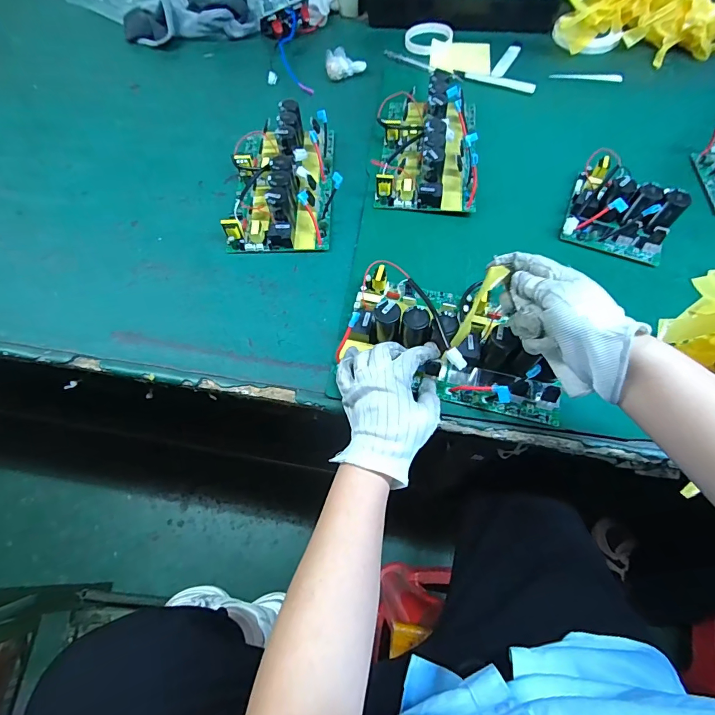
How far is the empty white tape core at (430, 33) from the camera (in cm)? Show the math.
Edge pixels: (404, 39), (452, 39)
Real size ≈ 9.1 cm
Size in the image = 452 - 404 = 48 px
Focal length ≈ 390 px
Depth = focal length · real size / size in the image = 390 · 9.1 / 48 = 73.9 cm
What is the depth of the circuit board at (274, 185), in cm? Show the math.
Edge pixels: (286, 99), (285, 252)
Real size ≈ 21.4 cm
Size in the image = √((286 - 285)² + (252 - 99)²) = 153 px
Depth = focal length · real size / size in the image = 390 · 21.4 / 153 = 54.5 cm
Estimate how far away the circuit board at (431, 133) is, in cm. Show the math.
Edge pixels: (436, 70), (436, 212)
Real size ≈ 20.7 cm
Size in the image = 212 - 70 = 142 px
Depth = focal length · real size / size in the image = 390 · 20.7 / 142 = 56.9 cm
